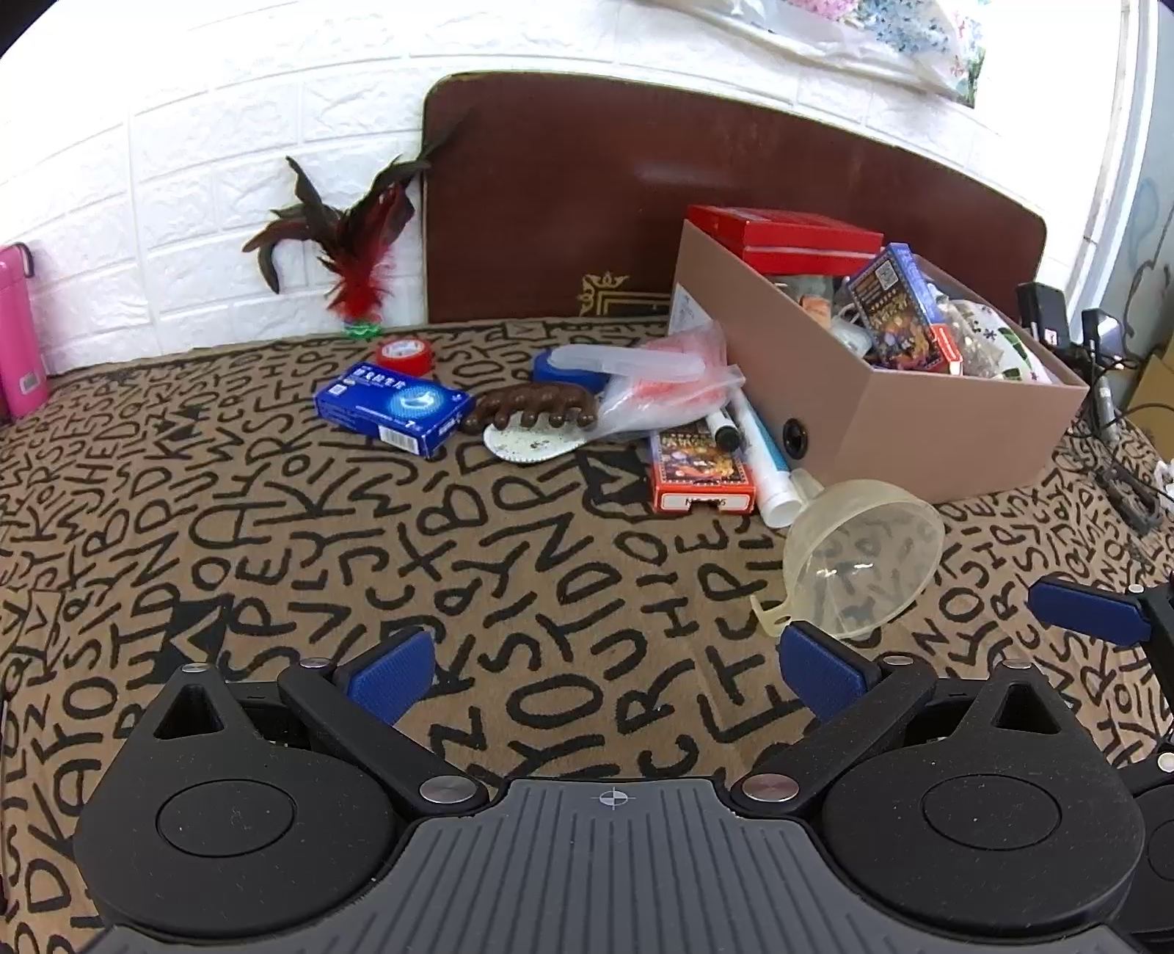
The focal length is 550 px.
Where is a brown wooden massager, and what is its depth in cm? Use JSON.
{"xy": [536, 412], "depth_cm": 36.9}
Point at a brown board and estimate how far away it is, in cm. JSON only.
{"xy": [660, 191], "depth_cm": 48.5}
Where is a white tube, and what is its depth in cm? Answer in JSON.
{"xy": [763, 470], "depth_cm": 33.4}
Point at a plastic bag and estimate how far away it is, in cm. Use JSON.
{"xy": [668, 390], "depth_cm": 34.5}
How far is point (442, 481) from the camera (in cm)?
33.3
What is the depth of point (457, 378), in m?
0.422
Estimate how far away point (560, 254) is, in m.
0.510
